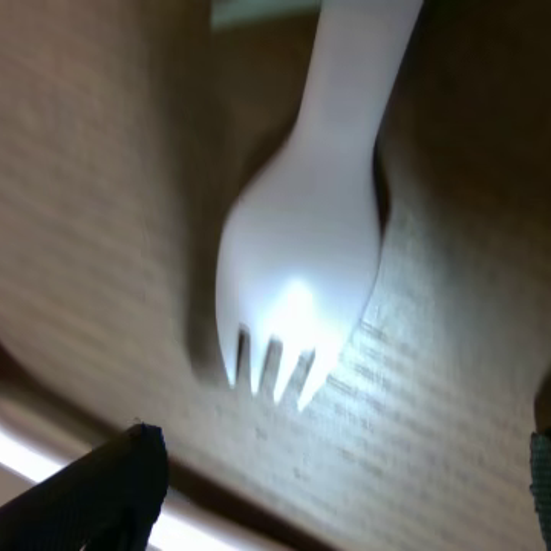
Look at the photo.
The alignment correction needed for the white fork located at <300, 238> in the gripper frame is 0.005 m left and 0.042 m up.
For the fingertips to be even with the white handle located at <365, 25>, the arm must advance 0.005 m.
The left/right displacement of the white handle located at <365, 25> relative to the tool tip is 0.004 m right.
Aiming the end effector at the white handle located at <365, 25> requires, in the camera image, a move up.
